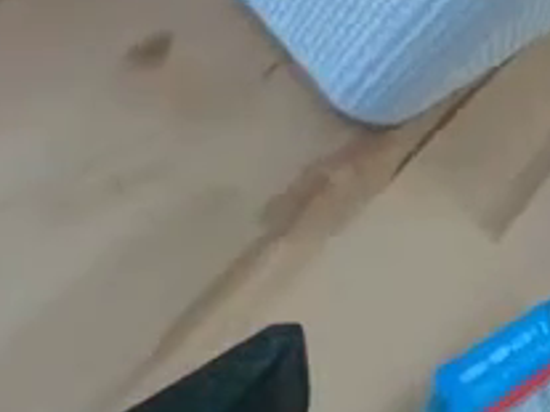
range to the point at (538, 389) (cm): 26.8
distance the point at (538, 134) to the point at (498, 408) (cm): 14.4
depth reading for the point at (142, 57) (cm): 30.2
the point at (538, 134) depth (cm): 35.9
